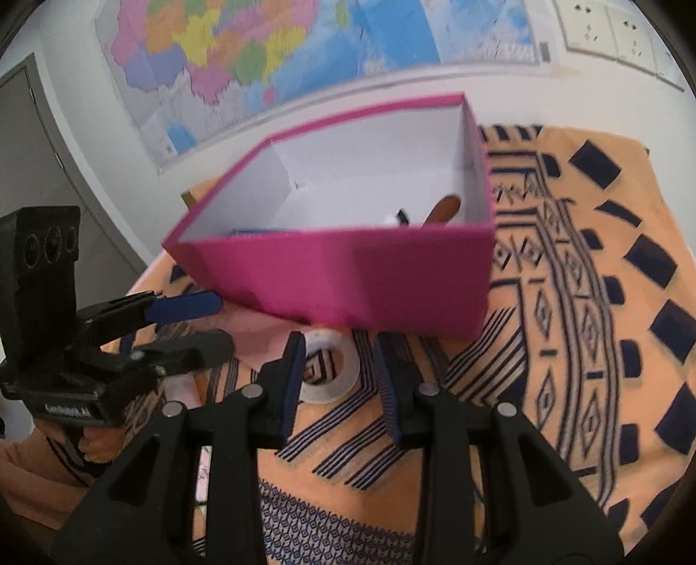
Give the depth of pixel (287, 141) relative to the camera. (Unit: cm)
35.8 centimetres
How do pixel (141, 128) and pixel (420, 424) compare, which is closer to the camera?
Pixel (420, 424)
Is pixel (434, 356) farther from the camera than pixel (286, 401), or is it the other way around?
Pixel (434, 356)
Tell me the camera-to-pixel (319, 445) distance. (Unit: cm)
15.3 centimetres
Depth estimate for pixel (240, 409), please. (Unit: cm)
6.6 centimetres
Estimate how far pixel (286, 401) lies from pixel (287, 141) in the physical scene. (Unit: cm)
37.2 centimetres
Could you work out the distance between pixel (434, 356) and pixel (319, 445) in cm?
10.0 centimetres
